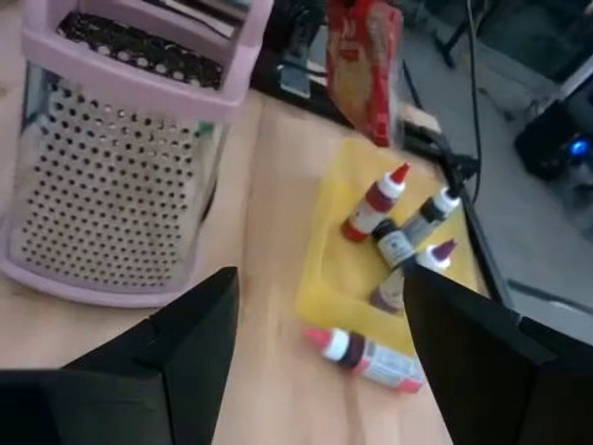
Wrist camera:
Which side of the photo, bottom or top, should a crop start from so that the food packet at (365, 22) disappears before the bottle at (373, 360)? top
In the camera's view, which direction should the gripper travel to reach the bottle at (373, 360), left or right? right
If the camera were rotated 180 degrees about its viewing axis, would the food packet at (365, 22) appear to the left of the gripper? yes
